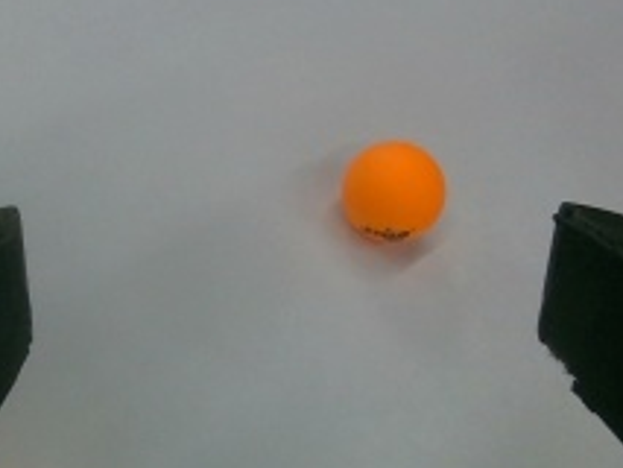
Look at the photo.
Please tell me whether the spot at pixel 621,89 or the spot at pixel 498,390 is farther from the camera. spot at pixel 621,89
Of the spot at pixel 437,21 and the spot at pixel 475,282, which has the smaller depth? spot at pixel 475,282
Taking 50 cm as the threshold, is the spot at pixel 95,147 beyond it from the camera? True or false? false
Camera-to-spot at pixel 156,95 range? Give it in cm. Just the number. 28.1
distance camera the spot at pixel 121,179
Give it in cm. Just the number. 25.0
How far is the spot at pixel 437,21 located from the spot at pixel 121,179? Give it in cm. Just the number. 21.6
